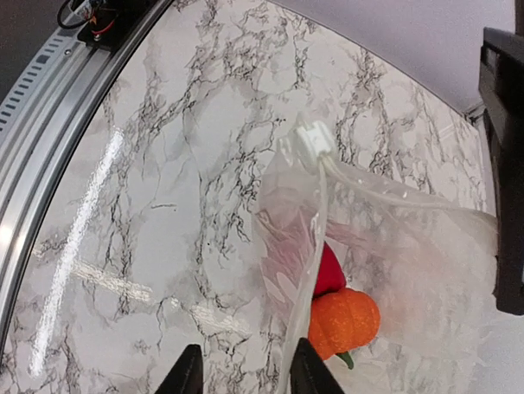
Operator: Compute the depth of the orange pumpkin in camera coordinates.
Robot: The camera sees the orange pumpkin at a depth of 9.0 in.
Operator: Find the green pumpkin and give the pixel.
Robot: This image doesn't seem to have a green pumpkin in it.
